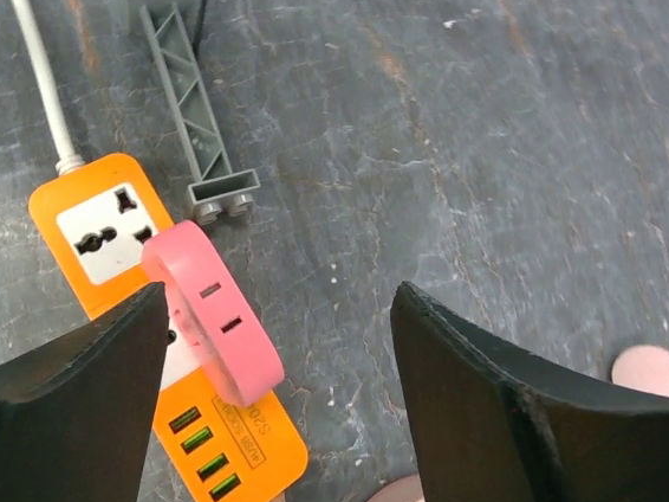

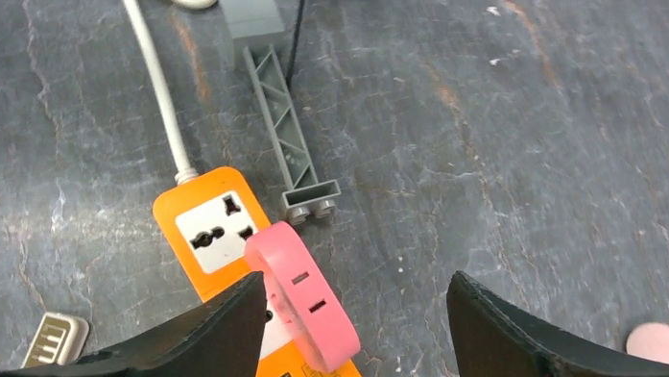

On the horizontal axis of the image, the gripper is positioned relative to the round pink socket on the left.
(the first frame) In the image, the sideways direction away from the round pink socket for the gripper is left.
